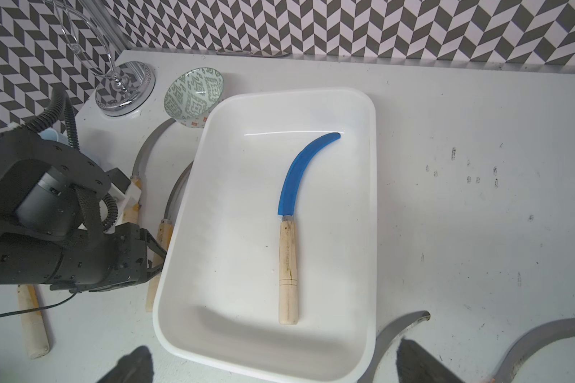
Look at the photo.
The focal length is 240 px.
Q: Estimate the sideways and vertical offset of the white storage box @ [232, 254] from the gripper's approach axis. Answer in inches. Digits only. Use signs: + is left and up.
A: [+1.5, -4.6]
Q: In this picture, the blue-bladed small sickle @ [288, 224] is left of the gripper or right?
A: right
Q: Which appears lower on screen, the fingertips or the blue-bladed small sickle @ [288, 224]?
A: the fingertips
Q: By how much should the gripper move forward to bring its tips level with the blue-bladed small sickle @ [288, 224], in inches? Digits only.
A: 9.4
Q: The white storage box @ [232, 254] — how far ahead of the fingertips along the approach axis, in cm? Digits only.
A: 23.3
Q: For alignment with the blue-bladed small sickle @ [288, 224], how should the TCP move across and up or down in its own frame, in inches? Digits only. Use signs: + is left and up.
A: [-1.7, -2.9]
